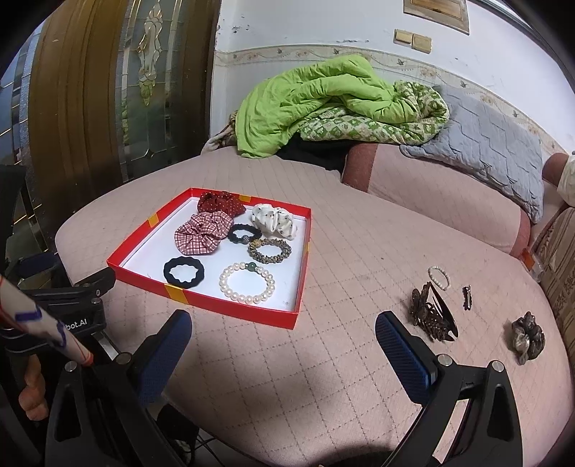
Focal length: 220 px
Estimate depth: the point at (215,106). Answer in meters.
1.042
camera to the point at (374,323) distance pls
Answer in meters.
0.252
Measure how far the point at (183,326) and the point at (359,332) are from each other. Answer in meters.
0.208
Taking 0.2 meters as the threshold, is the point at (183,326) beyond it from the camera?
no
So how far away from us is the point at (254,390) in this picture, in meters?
0.175
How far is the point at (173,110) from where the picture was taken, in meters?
0.857
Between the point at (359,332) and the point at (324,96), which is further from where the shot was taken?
point at (324,96)
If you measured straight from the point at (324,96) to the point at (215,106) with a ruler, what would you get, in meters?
0.717
